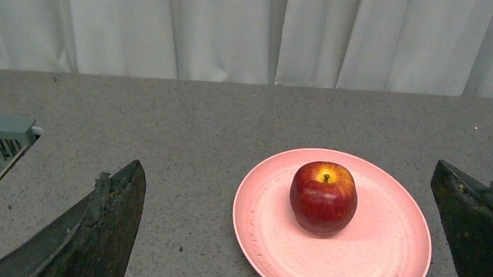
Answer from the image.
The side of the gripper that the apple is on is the right.
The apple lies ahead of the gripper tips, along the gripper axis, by 19.1 centimetres.
